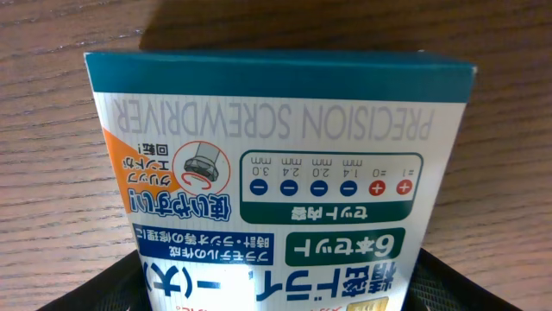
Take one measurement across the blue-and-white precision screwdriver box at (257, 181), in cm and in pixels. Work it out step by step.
True size ~ 6.7 cm
Edge pixels: (116, 181), (440, 181)
Size in the image = 440 - 116 = 324 px
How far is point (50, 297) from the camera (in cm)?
11.3
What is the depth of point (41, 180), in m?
0.09
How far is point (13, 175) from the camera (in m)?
0.09
